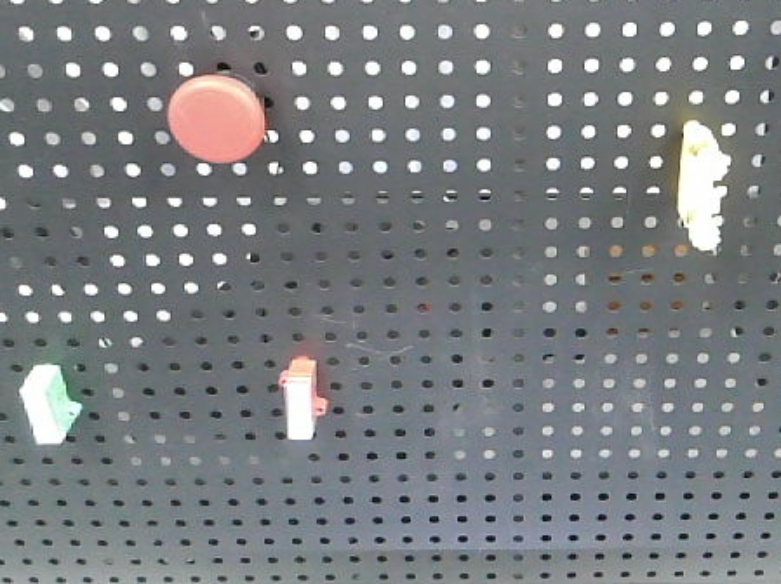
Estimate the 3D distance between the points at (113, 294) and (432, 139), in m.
0.178
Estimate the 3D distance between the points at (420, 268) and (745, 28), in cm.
18.7
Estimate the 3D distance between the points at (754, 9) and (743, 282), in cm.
13.5
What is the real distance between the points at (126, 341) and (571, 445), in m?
0.238
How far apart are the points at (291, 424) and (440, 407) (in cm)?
7.7
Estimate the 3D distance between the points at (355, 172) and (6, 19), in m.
0.157
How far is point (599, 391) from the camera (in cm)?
45.0
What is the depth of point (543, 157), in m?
0.392
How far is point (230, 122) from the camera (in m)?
0.353
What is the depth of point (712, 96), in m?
0.380
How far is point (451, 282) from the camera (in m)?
0.420
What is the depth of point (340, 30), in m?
0.362
